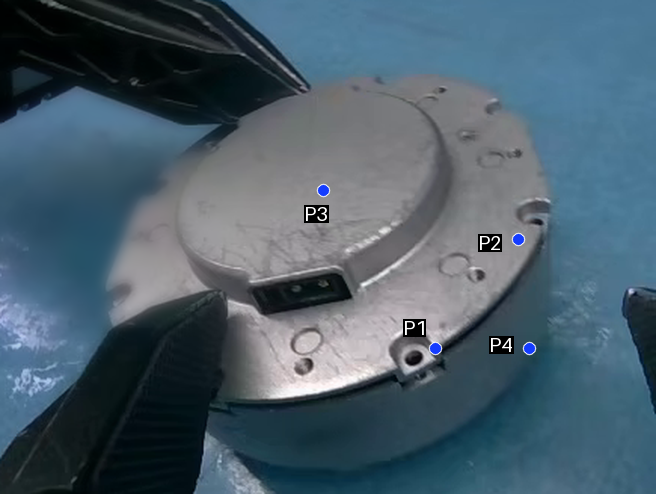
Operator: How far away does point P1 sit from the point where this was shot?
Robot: 0.097 m
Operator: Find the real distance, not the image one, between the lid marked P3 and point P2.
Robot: 0.037 m
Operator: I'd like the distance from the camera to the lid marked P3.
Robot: 0.115 m
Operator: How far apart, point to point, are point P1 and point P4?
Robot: 0.033 m
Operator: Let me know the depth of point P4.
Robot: 0.119 m
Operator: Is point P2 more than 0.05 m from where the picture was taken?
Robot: Yes
